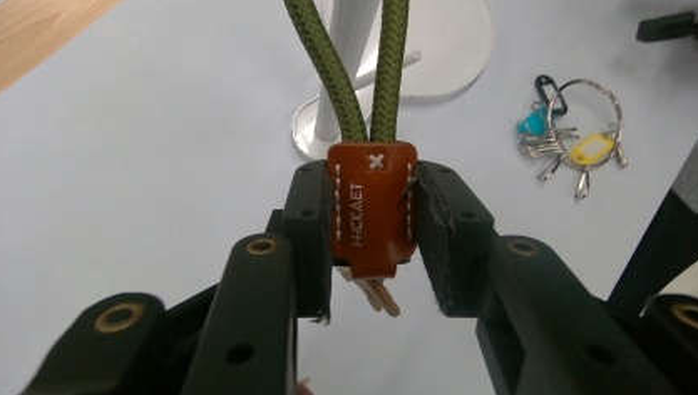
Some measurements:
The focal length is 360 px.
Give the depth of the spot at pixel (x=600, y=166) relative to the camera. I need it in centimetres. Close to 35.3 centimetres.
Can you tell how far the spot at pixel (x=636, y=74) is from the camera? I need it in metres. That's 0.384 metres.
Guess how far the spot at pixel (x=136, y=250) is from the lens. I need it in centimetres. Roughly 27.6 centimetres.
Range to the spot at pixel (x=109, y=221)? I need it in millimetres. The spot at pixel (x=109, y=221) sits about 277 millimetres away.
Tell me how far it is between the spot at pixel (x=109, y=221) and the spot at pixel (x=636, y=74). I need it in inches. Straight line: 20.7 inches.
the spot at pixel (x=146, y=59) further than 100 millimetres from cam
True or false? true
